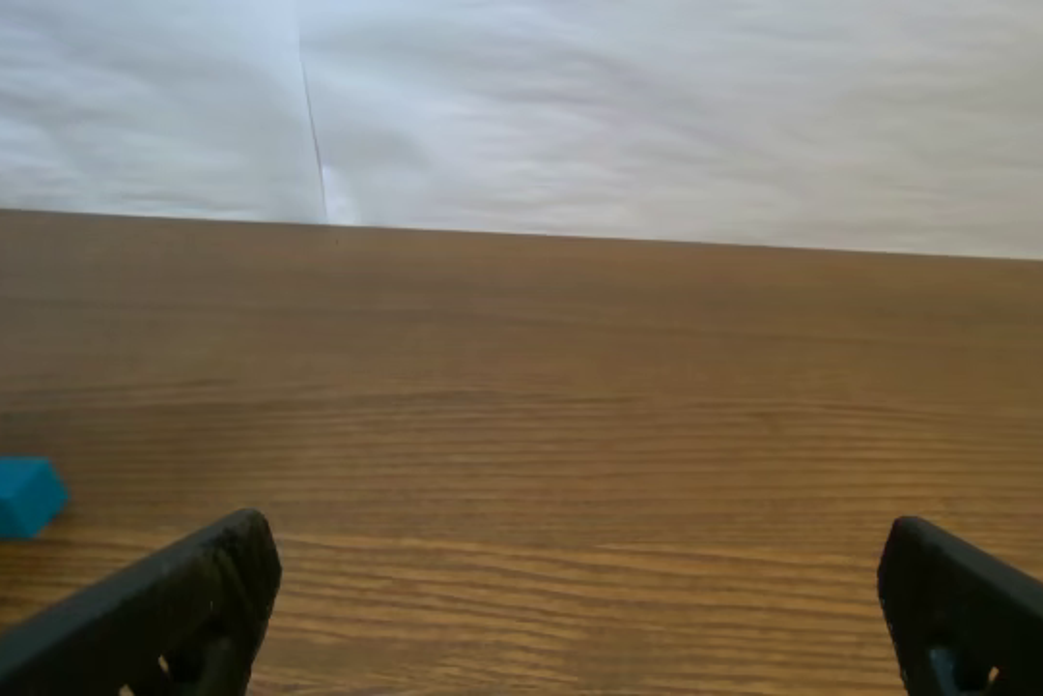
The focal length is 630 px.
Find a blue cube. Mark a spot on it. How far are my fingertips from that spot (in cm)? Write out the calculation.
Where the fingertips would meet: at (576, 549), depth ~ 9.9 cm
Blue cube: at (14, 495), depth ~ 28.9 cm
Ahead = object depth - fingertip depth = 28.9 - 9.9 = 19.0 cm
Right of the fingertips ~ -25.8 cm
Down from the fingertips ~ 3.5 cm
Distance = sqrt(ahead**2 + right**2 + down**2) = sqrt(19.0**2 + (-25.8)**2 + 3.5**2) = 32.2 cm
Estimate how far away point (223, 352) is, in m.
0.439
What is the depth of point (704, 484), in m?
0.356
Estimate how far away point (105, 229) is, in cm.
60.1
